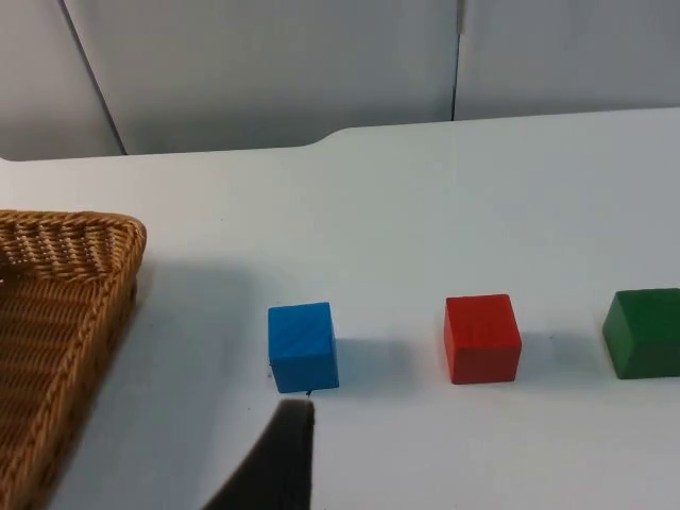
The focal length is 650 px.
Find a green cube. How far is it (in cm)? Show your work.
Position in the image: (643, 334)
Endpoints: (641, 289), (641, 378)
Span in pixels = 378 - 289 = 89 px
Actual span ~ 6.5 cm
Depth = focal length * actual span / span in pixels = 650 * 6.5 / 89 = 47.5 cm
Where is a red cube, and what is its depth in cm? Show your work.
Position in the image: (482, 338)
Endpoints: (479, 295), (485, 382)
Span in pixels = sqrt((485 - 479)**2 + (382 - 295)**2) = 87 px
Actual span ~ 6.5 cm
Depth = focal length * actual span / span in pixels = 650 * 6.5 / 87 = 48.6 cm
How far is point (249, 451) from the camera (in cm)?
46.6
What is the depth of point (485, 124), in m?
0.697
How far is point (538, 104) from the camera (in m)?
0.727
